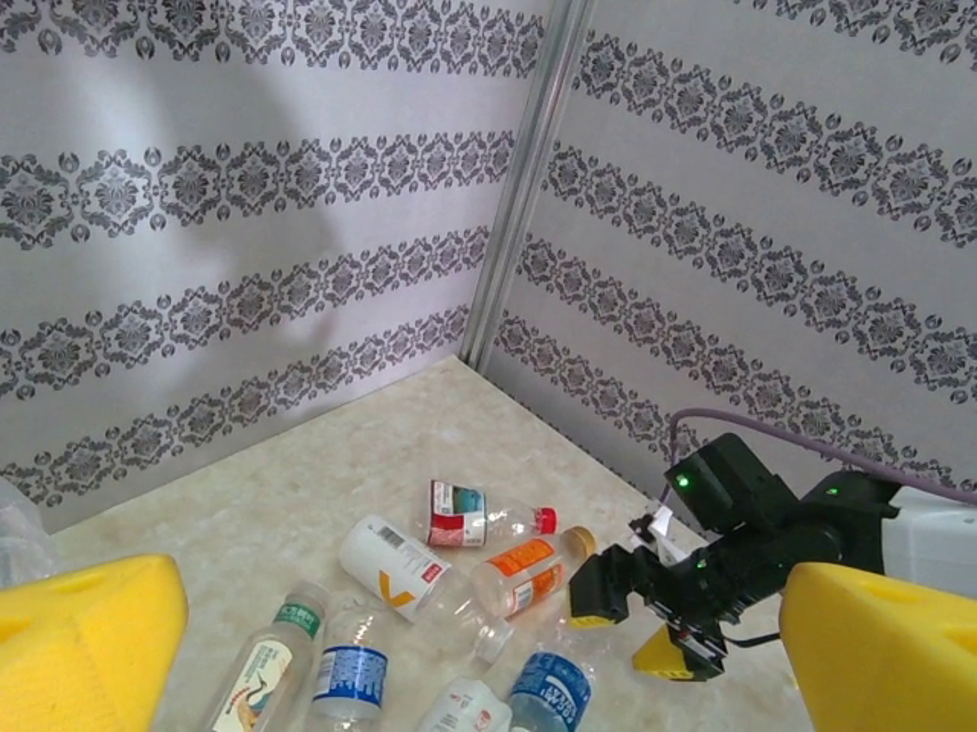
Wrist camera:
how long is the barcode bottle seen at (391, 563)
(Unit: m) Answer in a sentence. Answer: Based on the photo, the length of the barcode bottle seen at (391, 563) is estimated at 0.186 m.
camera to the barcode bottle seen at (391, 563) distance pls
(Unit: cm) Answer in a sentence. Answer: In this image, the depth of the barcode bottle seen at (391, 563) is roughly 58.1 cm.
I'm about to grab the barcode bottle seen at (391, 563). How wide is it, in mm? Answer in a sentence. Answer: The estimated width of the barcode bottle seen at (391, 563) is 63 mm.
